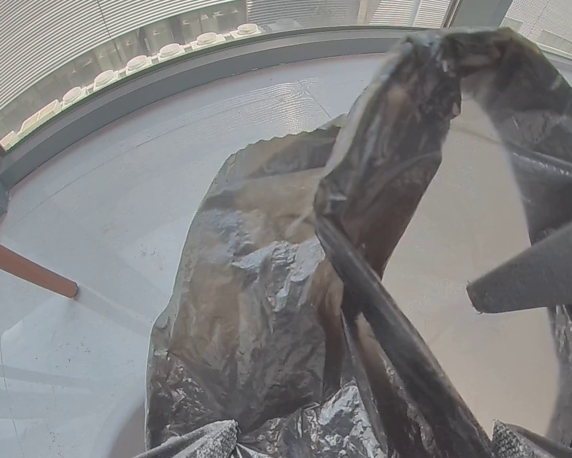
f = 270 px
From the camera, how far is the spot at (141,108)? 0.624 m from the camera.
I'd like the distance from the camera to the spot at (173,241). Roughly 0.435 m from the viewpoint.
Less than 0.77 m from the camera: is that where the spot at (115,360) is? yes
is the spot at (141,286) further away than 0.2 m from cam yes
distance from camera to the spot at (424,229)? 0.427 m from the camera.
